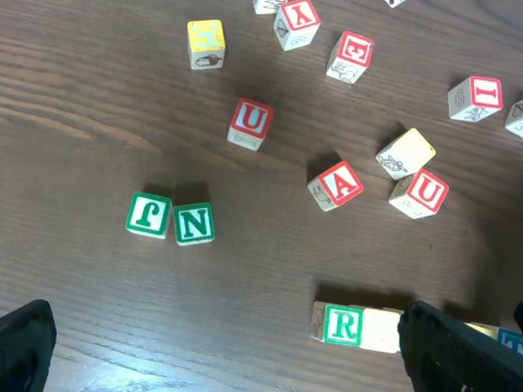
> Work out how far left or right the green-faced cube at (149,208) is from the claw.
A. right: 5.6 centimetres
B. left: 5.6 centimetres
B. left: 5.6 centimetres
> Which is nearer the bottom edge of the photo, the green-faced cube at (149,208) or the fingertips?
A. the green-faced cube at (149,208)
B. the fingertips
B. the fingertips
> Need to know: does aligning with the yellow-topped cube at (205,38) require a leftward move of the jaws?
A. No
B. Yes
B. Yes
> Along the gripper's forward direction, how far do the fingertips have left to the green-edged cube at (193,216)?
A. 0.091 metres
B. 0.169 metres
B. 0.169 metres
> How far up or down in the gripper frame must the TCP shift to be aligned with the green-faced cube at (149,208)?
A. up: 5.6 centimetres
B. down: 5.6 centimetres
B. down: 5.6 centimetres
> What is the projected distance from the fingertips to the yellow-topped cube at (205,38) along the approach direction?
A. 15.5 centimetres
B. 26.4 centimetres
B. 26.4 centimetres
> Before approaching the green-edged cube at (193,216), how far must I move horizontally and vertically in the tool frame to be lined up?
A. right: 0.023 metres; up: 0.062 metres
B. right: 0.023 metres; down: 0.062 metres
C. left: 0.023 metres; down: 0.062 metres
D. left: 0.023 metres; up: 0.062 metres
C. left: 0.023 metres; down: 0.062 metres
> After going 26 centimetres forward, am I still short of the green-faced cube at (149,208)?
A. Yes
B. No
B. No
